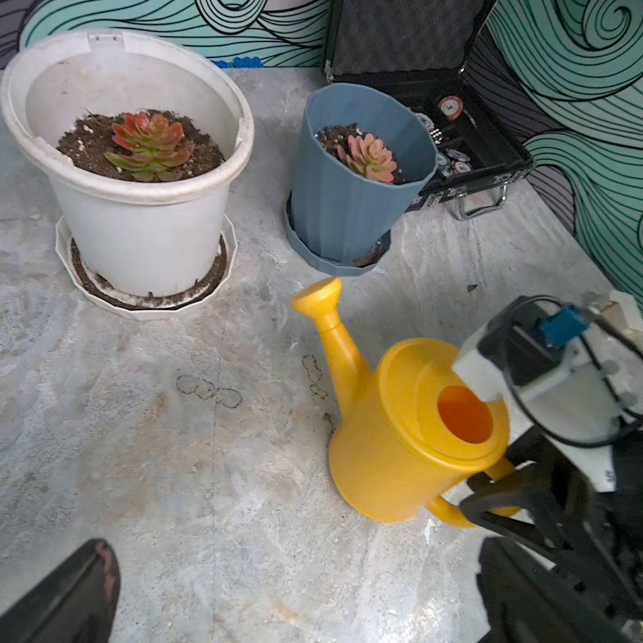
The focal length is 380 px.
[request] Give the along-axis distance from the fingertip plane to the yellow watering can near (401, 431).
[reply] 12.5 cm
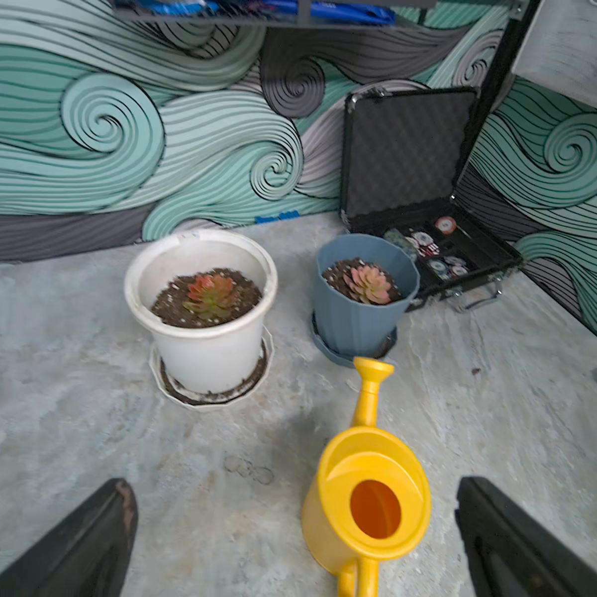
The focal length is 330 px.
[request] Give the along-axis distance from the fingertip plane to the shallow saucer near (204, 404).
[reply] 26.5 cm
